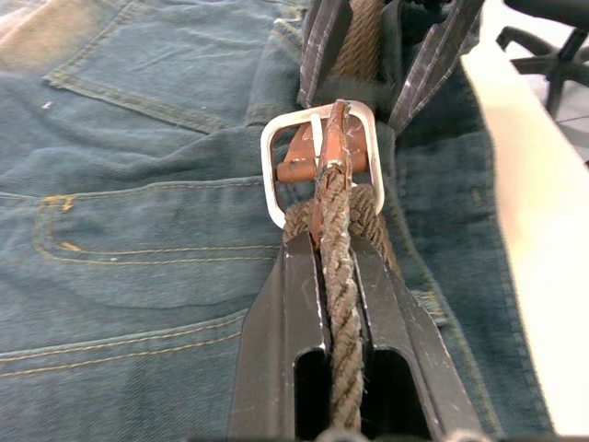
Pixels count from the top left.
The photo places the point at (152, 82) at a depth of 24 cm.
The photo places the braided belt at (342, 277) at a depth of 7 cm.
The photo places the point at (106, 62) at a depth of 25 cm.
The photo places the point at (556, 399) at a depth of 13 cm.
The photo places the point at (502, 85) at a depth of 23 cm.
